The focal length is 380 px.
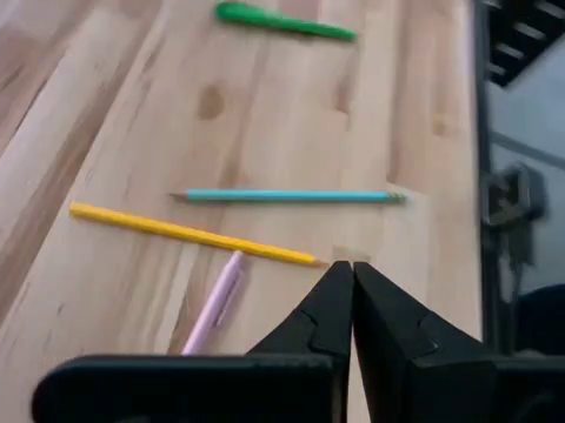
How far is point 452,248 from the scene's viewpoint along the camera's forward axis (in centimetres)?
31.4

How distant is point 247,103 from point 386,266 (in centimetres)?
17.4

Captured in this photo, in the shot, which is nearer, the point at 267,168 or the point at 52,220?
the point at 52,220

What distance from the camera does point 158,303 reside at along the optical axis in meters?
0.247

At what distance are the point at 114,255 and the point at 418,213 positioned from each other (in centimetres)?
23.4

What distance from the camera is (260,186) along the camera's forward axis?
295 mm

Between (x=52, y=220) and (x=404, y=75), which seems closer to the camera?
(x=52, y=220)

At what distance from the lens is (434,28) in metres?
0.429

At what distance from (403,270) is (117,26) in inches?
11.87

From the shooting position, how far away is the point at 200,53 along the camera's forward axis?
330 millimetres

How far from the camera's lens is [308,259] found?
276mm

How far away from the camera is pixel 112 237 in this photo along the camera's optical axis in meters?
0.256

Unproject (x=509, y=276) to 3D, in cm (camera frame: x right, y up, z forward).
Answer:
(19.6, -5.7, 31.0)

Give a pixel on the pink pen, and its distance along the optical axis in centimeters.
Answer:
(215, 304), 25.2 centimeters

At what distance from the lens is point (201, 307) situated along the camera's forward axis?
0.825 feet

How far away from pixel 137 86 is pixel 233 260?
6.10 inches

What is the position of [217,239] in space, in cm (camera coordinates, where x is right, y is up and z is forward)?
(-4.4, -1.9, 26.6)

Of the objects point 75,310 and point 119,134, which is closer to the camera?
point 75,310
